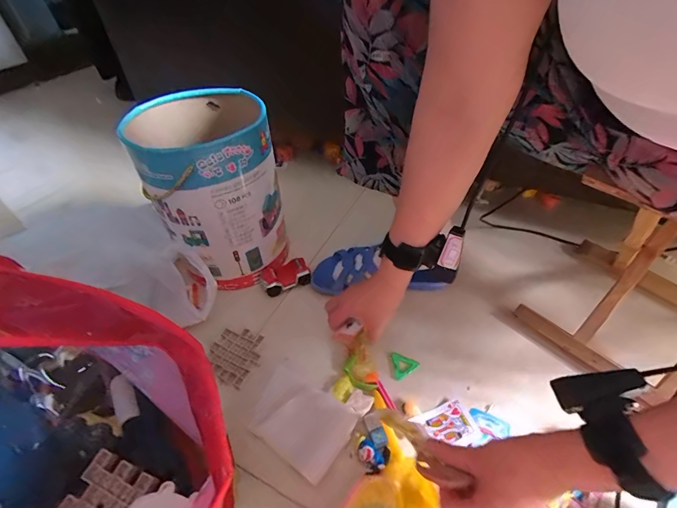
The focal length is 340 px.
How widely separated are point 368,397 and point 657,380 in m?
0.417

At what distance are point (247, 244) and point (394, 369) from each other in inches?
12.61

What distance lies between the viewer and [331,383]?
1.766ft

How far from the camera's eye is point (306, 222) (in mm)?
888

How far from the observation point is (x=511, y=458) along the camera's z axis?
31.1 cm

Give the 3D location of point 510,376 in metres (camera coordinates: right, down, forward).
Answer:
(0.266, 0.190, 0.529)

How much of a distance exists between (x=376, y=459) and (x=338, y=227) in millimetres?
471

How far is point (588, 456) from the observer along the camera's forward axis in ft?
0.886

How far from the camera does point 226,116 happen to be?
0.656 m

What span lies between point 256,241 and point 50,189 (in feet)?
3.533

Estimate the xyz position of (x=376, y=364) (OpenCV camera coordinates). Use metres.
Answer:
(0.060, 0.172, 0.534)

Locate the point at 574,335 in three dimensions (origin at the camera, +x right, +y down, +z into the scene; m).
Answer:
(0.369, 0.128, 0.535)

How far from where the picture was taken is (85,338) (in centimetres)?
32.9

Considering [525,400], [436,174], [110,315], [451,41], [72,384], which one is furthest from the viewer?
[525,400]

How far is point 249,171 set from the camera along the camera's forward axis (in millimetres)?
514

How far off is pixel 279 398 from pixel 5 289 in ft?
1.101

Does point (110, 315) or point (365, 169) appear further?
point (365, 169)

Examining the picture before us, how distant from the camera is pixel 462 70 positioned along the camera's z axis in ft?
0.960

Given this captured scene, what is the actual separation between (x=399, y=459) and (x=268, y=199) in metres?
0.431

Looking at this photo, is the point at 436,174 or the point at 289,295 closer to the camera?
the point at 436,174

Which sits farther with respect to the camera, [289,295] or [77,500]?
[289,295]

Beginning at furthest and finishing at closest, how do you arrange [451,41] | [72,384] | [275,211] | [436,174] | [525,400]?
[275,211] > [525,400] > [72,384] > [436,174] > [451,41]

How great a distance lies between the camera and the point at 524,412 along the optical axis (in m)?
0.487
